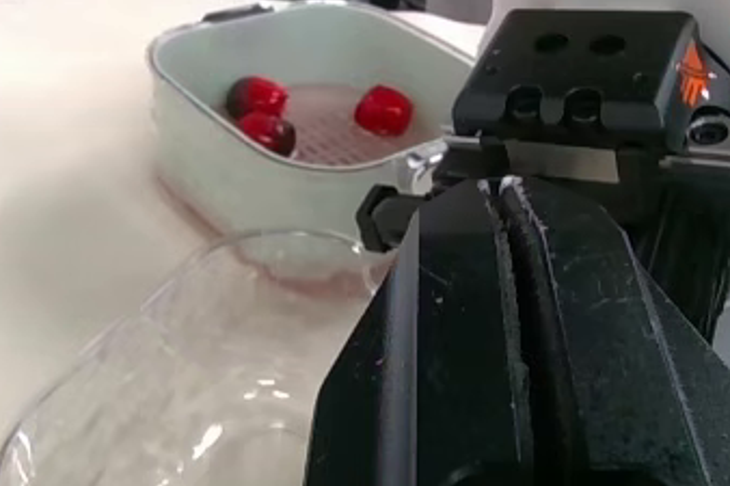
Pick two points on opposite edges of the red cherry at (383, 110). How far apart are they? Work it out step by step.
True size ≈ 3.0 cm
Endpoints: (359, 102), (410, 120)
Size in the image = sqrt((410 - 359)^2 + (120 - 102)^2) = 54 px
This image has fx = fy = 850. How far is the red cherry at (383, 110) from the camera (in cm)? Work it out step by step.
Depth = focal length * true size / size in the image = 850 * 3.0 / 54 = 47.2 cm
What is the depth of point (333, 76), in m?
0.510
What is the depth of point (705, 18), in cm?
15.2
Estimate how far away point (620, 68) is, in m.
0.137
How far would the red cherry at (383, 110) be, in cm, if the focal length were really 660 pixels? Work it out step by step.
Depth = focal length * true size / size in the image = 660 * 3.0 / 54 = 36.7 cm
